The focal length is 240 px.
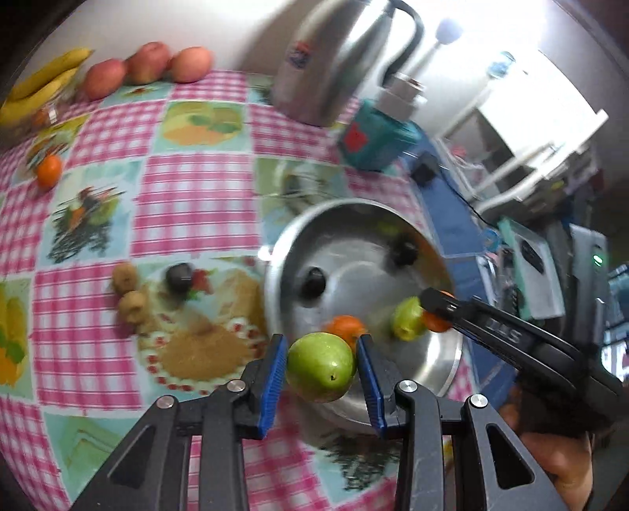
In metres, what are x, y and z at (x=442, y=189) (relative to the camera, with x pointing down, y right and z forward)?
(-0.175, 0.247, 0.416)

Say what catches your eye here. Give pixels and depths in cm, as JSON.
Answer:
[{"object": "green fruit", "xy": [319, 368], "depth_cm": 9.7}, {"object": "checked tablecloth", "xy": [197, 197], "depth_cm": 20.3}]

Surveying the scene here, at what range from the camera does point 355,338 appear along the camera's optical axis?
19.0 cm

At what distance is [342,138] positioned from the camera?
1.021 ft

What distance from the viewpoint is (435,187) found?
0.40m

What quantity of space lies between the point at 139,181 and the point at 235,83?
0.25m

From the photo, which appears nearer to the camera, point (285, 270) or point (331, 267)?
point (285, 270)

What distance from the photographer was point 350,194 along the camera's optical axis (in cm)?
29.1

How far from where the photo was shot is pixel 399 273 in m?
0.28

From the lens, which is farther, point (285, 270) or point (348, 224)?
point (348, 224)

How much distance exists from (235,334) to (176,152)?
0.21 m

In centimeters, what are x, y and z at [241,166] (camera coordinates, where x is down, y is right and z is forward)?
(-12.1, -8.5, 23.6)

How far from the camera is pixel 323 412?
0.16 meters

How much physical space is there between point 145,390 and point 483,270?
528 millimetres

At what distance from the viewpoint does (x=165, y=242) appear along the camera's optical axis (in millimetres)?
178

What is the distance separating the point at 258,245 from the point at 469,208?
47.4 cm

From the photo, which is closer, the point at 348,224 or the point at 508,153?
the point at 348,224

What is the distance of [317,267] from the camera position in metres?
0.21
